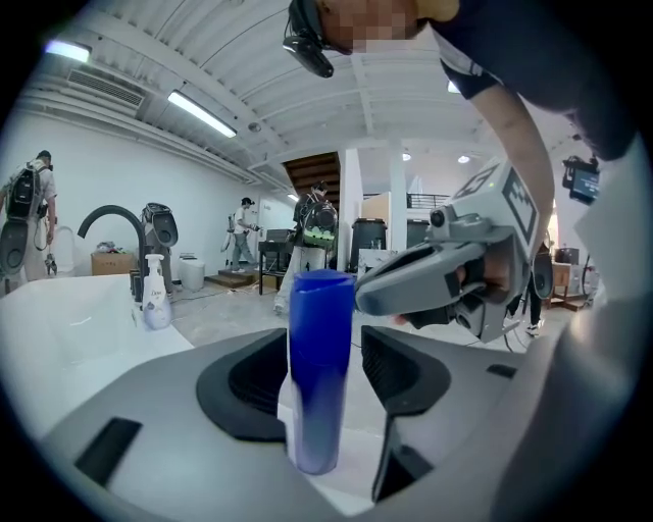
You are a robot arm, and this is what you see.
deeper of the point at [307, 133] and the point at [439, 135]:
the point at [307, 133]
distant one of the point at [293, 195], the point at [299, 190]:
the point at [293, 195]
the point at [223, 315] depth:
1.46m
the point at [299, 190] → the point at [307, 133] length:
1.52m
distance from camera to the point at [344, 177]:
2.56m
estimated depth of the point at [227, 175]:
3.09m
